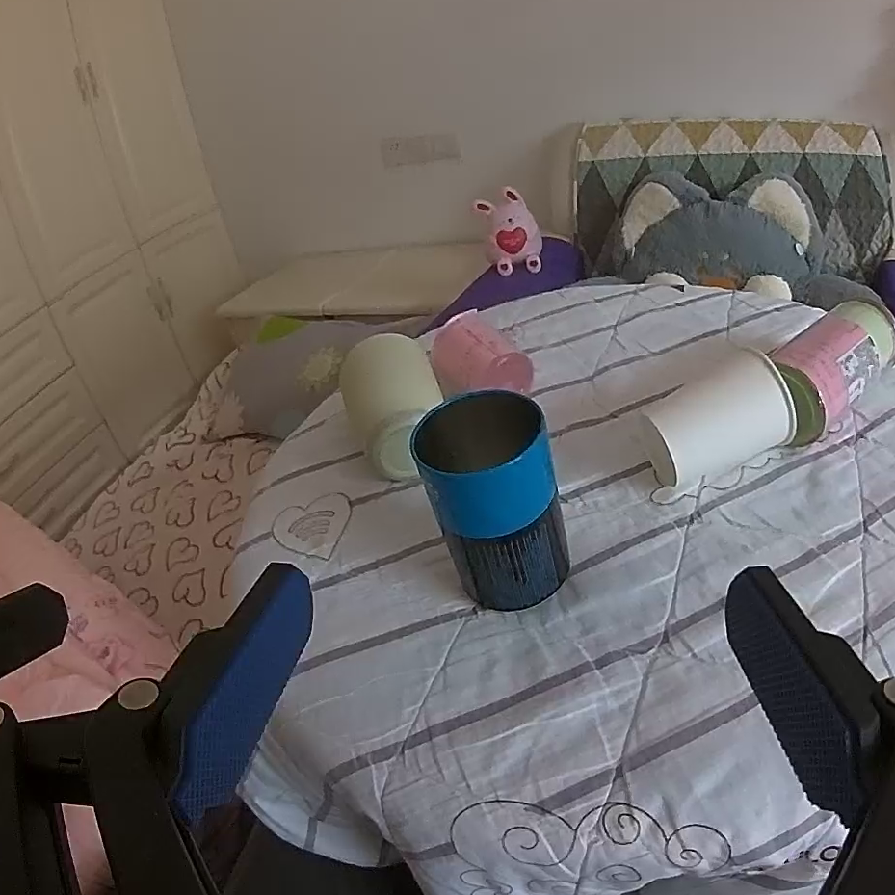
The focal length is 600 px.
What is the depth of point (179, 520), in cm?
113.6
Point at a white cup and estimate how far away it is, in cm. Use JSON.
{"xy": [719, 424], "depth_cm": 34.9}
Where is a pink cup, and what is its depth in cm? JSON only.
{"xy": [479, 356], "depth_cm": 46.0}
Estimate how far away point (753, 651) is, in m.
0.098
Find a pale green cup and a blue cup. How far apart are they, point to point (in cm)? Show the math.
Pale green cup: pixel (387, 390), depth ≈ 42.1 cm
Blue cup: pixel (494, 502), depth ≈ 27.2 cm
Difference in the image plane ≈ 10.0 cm
Depth difference = 42.1 - 27.2 = 14.9 cm
Total distance = √(difference in the image plane² + depth difference²) = √(10.0² + 14.9²) = 17.9 cm
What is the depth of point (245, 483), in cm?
120.2
